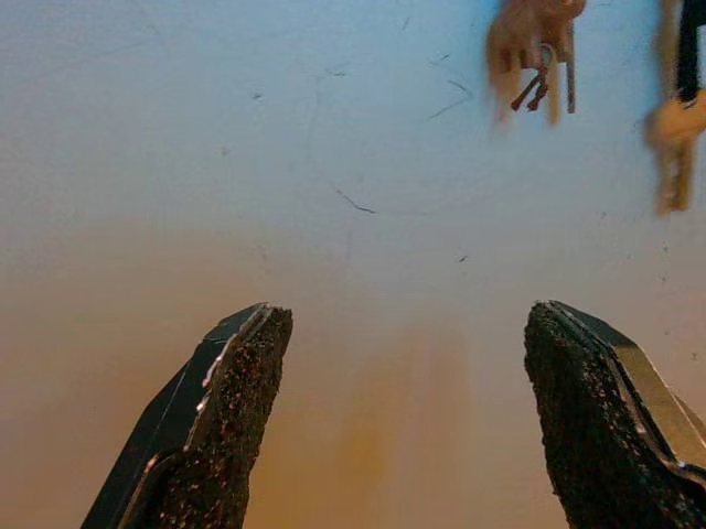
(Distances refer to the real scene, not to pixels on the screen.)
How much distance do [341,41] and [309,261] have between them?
0.069m

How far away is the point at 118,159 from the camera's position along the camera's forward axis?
0.130 metres

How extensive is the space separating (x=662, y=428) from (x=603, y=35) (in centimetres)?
12.8

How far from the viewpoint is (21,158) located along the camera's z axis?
12.6 centimetres

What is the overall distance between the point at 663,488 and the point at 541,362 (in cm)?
3.9

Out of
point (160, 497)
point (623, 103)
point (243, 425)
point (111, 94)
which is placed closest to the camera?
point (160, 497)

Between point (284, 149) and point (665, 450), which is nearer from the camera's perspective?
point (665, 450)

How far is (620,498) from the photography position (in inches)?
2.70

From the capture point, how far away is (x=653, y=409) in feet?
0.219

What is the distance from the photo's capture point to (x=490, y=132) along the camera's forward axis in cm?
14.8

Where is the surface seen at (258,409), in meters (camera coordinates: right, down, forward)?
(-0.021, 0.031, 0.095)

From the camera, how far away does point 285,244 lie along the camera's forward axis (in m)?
0.150

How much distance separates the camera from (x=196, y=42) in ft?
0.401

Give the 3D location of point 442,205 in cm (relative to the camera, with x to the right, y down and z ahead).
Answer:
(3.0, -2.0, 15.5)

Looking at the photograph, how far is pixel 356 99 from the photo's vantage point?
0.136m

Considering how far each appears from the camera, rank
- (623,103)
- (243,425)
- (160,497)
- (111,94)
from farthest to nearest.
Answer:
(623,103) > (111,94) > (243,425) > (160,497)

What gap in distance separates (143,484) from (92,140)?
0.103 metres

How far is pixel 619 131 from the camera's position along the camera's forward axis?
158mm

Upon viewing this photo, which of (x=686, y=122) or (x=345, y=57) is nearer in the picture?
(x=345, y=57)

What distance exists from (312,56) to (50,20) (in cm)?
6.7

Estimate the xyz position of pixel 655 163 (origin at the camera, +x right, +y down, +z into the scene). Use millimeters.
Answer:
(112, -37, 167)

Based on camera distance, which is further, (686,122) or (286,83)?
(686,122)

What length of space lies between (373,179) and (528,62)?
0.060 m
